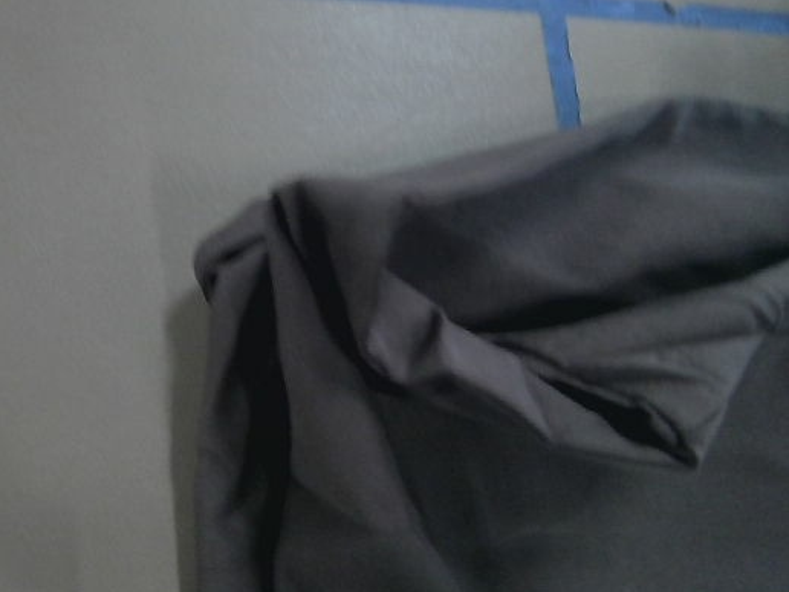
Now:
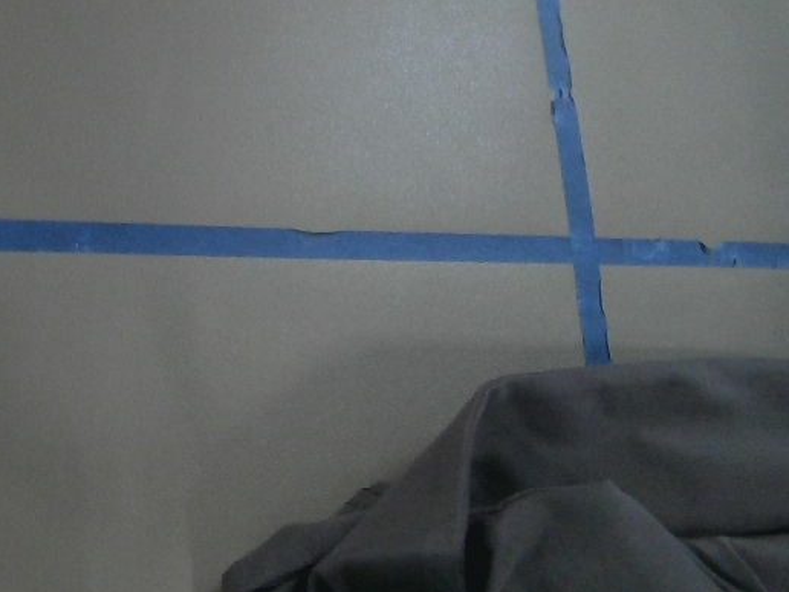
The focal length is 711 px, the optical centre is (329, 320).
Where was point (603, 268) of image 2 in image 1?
[569, 20]
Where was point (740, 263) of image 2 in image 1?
[704, 24]
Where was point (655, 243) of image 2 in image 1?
[620, 0]
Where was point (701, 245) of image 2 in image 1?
[665, 5]
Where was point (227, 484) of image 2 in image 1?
[200, 196]
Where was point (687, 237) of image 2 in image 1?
out of view
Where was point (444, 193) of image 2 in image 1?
out of view
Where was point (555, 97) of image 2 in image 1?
out of view
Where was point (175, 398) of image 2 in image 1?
[144, 115]
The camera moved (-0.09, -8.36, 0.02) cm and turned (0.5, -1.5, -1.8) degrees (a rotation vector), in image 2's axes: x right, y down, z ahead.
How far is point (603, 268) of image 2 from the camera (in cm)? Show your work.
Same point in image 1: (569, 20)
Lens distortion: small
Corrected for the turn = (569, 20) rotated by (-0.5, 1.5, 1.8) degrees = (598, 33)
Disparity in y = 33 - 268 = -235 px
Pixels from centre = 33 - 320 = -287 px
Depth = (focal length · move down - pixels from centre · move ahead) / disparity = (711 · (-8.36) - (-287) · 0.02) / (-235) = (-5943.96 - (-5.74)) / (-235) = -5938.22 / (-235) = 25.3 cm
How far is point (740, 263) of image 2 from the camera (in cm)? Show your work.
Same point in image 1: (704, 24)
Lens distortion: small
Corrected for the turn = (704, 24) rotated by (-0.5, 1.5, 1.8) degrees = (736, 39)
Disparity in y = 39 - 263 = -224 px
Pixels from centre = 39 - 320 = -281 px
Depth = (focal length · move down - pixels from centre · move ahead) / disparity = (711 · (-8.36) - (-281) · 0.02) / (-224) = (-5943.96 - (-5.62)) / (-224) = -5938.34 / (-224) = 26.5 cm
